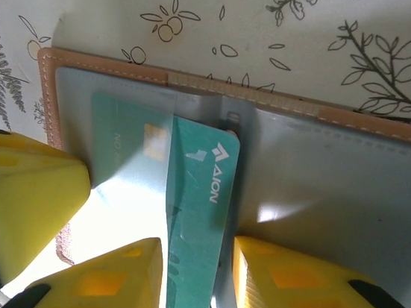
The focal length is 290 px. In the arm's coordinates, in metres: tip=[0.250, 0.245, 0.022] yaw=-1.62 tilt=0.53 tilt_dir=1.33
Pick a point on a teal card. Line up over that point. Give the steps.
Teal card: pixel (196, 208)
Where the gripper would land: (200, 248)
Error right in the image: about -0.001 m
Error up in the image: about 0.014 m
Image right, in the arm's axes = (cos(yaw), sin(yaw)) = (cos(-1.62), sin(-1.62)) = (-0.049, -0.999)
Image up, in the arm's axes = (-sin(yaw), cos(yaw)) = (0.999, -0.049)
Move = error right * image right + error up * image up = -0.001 * (-0.049, -0.999) + 0.014 * (0.999, -0.049) = (0.014, 0.000) m
Goal = tip + move = (0.250, 0.245) + (0.014, 0.000) = (0.264, 0.245) m
Length of the move = sqrt(0.014^2 + 0.000^2) = 0.014 m
Lined up to begin with (within 0.02 m)? 0.014 < 0.02, so yes
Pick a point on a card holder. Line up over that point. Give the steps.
Card holder: pixel (311, 185)
Where the gripper would land: (200, 248)
Error right in the image: about 0.030 m
Error up in the image: about 0.026 m
Image right, in the arm's axes = (cos(yaw), sin(yaw)) = (cos(-1.62), sin(-1.62)) = (-0.049, -0.999)
Image up, in the arm's axes = (-sin(yaw), cos(yaw)) = (0.999, -0.049)
Move = error right * image right + error up * image up = 0.030 * (-0.049, -0.999) + 0.026 * (0.999, -0.049) = (0.025, -0.031) m
Goal = tip + move = (0.250, 0.245) + (0.025, -0.031) = (0.275, 0.214) m
Length of the move = sqrt(0.025^2 + (-0.031)^2) = 0.040 m
Lined up to begin with (within 0.02 m)? 0.040 >= 0.02, so no
